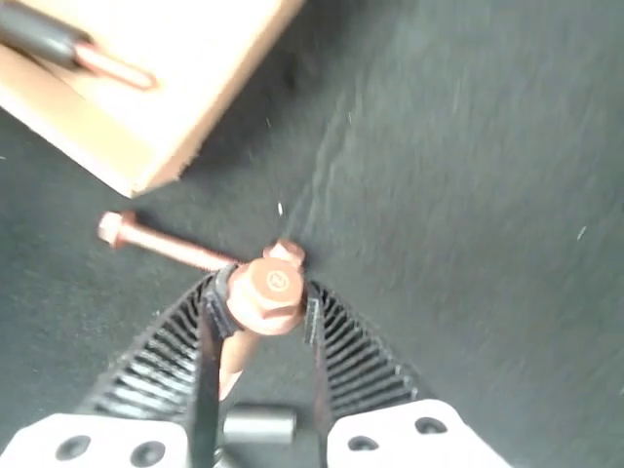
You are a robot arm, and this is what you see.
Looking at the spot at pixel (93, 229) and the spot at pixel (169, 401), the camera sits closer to the spot at pixel (169, 401).
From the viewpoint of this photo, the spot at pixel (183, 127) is 161 mm away.
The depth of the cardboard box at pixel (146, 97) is 200 mm.
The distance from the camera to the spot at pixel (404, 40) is 178 mm.
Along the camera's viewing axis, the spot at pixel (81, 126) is 189 mm out.
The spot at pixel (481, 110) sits 181 mm from the camera.
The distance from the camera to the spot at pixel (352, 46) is 181 mm.
